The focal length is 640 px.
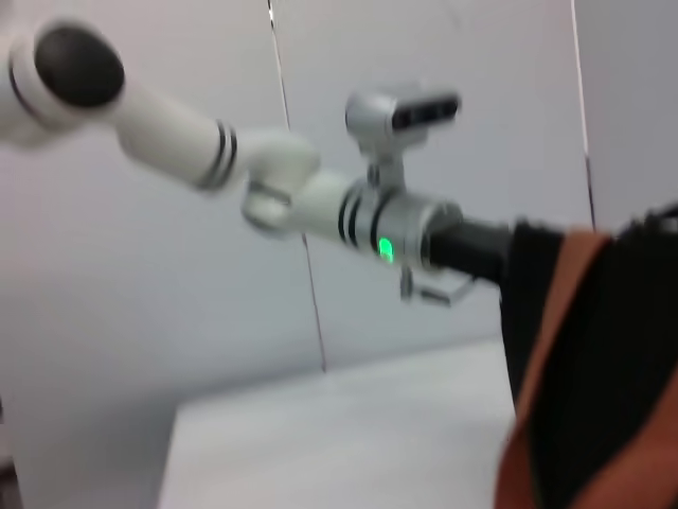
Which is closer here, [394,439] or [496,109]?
[394,439]

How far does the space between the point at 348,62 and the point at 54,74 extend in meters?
0.494

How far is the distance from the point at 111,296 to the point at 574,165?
68.1 centimetres

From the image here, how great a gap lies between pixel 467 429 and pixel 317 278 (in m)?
0.305

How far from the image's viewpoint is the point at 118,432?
0.848m

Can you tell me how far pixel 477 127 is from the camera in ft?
3.024

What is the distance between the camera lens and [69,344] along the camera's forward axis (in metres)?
0.827

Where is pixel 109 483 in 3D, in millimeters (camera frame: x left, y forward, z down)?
(311, 850, 298)

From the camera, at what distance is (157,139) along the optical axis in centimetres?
51.0

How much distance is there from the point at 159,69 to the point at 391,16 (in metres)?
0.317

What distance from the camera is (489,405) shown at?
74.4 cm

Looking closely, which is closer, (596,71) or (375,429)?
(375,429)

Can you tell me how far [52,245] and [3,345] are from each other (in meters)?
0.138

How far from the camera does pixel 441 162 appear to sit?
915mm

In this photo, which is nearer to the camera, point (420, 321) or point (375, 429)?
point (375, 429)

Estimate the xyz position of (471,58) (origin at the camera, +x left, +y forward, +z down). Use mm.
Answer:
(-177, 909, -278)

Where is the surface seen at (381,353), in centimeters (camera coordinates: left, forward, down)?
(-5.1, 91.8, 14.0)

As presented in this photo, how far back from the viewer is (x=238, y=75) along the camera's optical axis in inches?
33.25

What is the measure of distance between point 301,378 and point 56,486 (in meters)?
0.342

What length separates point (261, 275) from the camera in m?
0.871

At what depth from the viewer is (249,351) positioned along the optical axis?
2.879 feet
